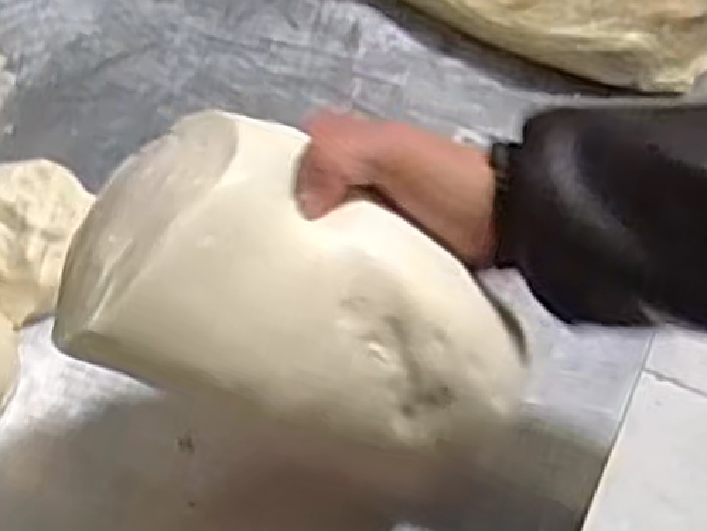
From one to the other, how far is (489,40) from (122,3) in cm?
25.7

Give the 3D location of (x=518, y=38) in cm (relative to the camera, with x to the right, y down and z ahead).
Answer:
(10.9, -15.2, 77.6)

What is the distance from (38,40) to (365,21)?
228 millimetres

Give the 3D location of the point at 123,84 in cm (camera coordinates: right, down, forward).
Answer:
(-15.4, -12.1, 73.5)

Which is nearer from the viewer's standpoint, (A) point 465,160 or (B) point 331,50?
(A) point 465,160

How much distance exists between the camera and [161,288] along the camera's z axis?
1.380ft

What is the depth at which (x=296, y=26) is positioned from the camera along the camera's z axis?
783 millimetres

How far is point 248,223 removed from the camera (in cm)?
43.1

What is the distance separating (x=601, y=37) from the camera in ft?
2.502

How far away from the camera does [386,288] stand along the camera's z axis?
0.454 m

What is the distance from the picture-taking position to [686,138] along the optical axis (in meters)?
0.466

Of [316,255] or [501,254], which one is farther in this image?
[501,254]

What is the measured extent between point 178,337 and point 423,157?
124mm

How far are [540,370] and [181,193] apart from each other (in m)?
0.302

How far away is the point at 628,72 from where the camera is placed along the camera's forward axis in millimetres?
779

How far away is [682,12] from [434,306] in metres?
0.402

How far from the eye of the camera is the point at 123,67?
0.745 metres

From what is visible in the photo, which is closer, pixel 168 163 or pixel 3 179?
pixel 168 163

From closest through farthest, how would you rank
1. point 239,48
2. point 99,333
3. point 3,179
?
1. point 99,333
2. point 3,179
3. point 239,48

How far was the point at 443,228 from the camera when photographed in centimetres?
47.5

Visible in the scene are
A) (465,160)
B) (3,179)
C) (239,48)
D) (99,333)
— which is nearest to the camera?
(99,333)

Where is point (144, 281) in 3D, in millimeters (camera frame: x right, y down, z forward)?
(-80, 6, 419)
